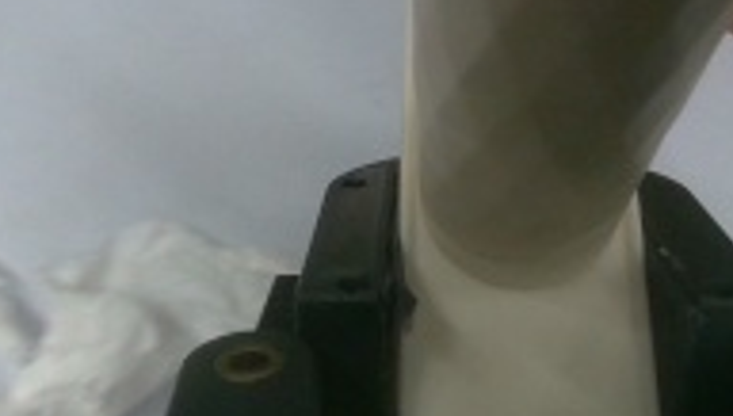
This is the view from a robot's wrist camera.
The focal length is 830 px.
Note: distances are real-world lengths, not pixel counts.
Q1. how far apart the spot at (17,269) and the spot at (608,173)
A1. approximately 15.6 centimetres

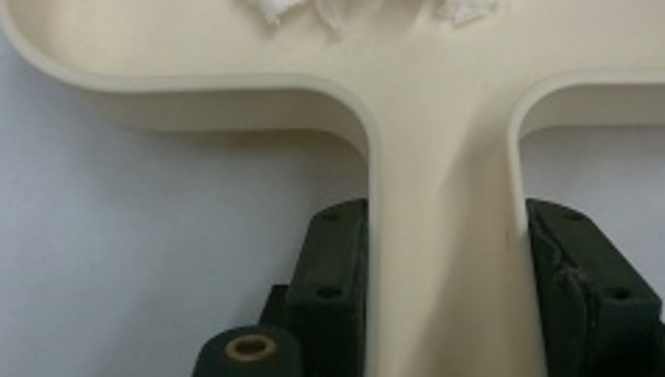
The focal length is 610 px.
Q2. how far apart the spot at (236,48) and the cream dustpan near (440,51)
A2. approximately 4.7 centimetres

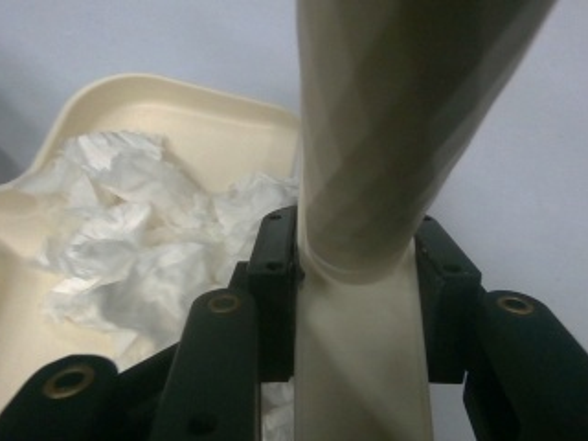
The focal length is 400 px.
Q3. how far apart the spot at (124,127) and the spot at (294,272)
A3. approximately 16.0 centimetres

